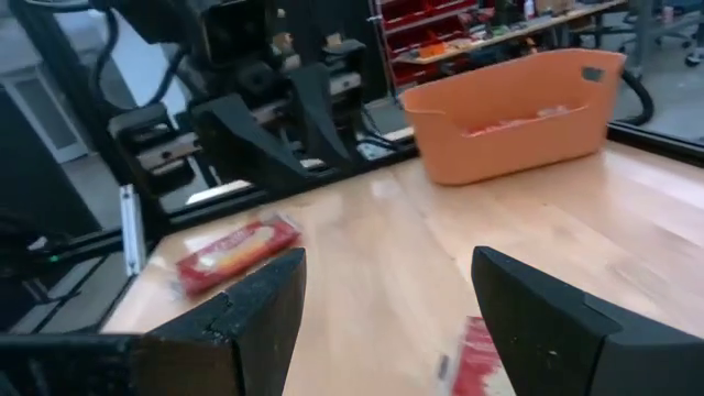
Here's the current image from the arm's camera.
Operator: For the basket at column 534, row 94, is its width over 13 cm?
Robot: Yes.
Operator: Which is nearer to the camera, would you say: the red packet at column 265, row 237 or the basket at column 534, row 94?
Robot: The red packet.
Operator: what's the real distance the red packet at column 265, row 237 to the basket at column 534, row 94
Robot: 48.5 cm.
